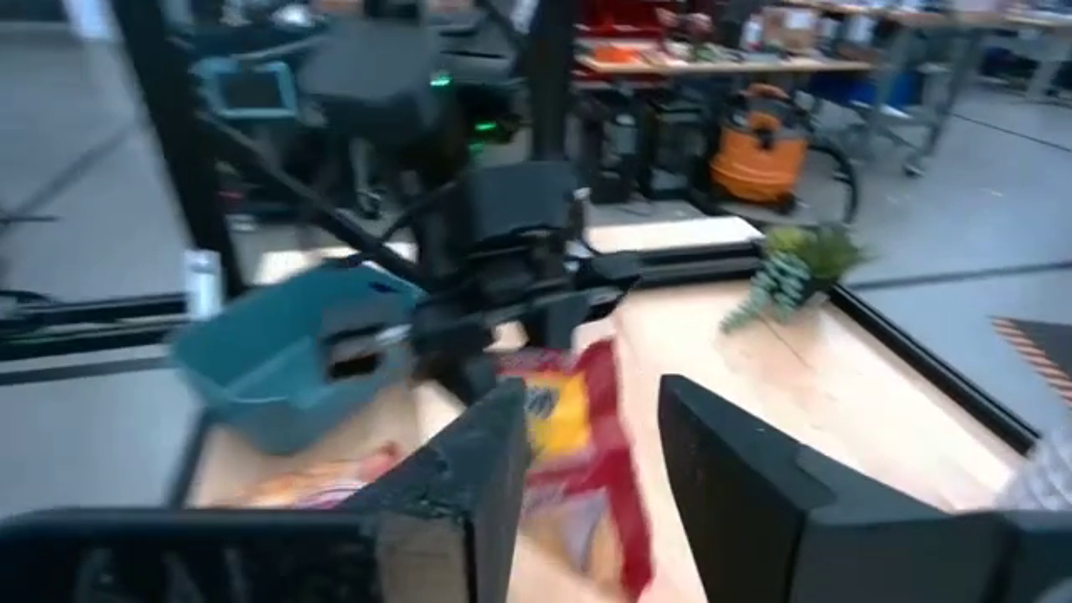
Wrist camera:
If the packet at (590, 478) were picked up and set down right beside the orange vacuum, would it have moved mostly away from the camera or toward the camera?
Away from the camera
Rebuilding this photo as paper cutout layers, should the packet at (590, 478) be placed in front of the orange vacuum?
Yes
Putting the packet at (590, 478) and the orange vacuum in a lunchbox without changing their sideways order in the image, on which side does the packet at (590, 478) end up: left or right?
Left
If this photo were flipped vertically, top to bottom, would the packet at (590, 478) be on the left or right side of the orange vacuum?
Left
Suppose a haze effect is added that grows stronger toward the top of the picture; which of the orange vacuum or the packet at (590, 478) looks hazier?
The orange vacuum
